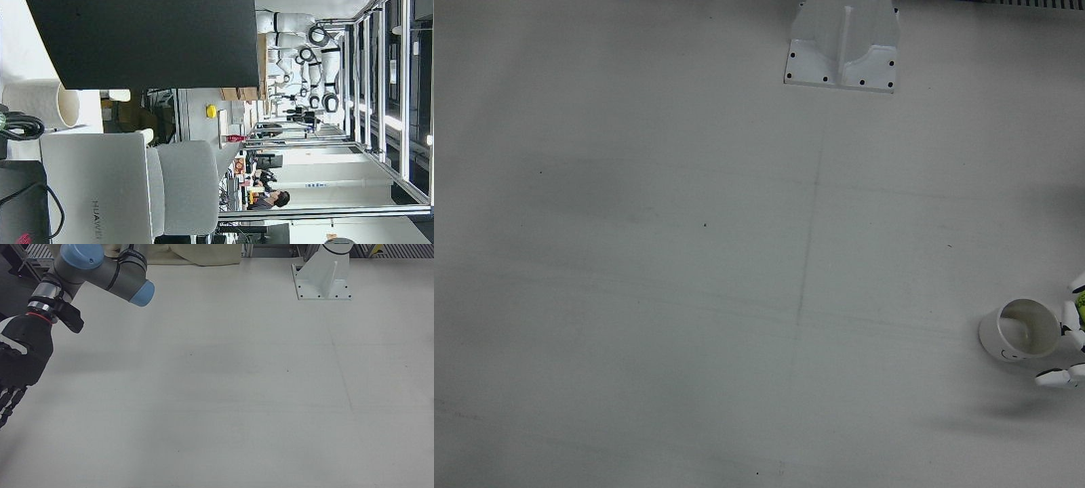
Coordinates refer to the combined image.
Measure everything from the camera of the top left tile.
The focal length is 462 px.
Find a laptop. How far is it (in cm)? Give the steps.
Position in the image: (99, 219)
Edges: (65, 220), (149, 213)
Size in pixels = sqrt((149 - 65)**2 + (220 - 213)**2) = 84 px
Actual size ~ 15.7 cm
Depth = focal length * actual size / size in pixels = 462 * 15.7 / 84 = 86.3 cm
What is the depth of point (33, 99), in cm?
71.8
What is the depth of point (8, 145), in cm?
71.5
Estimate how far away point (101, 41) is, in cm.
69.0
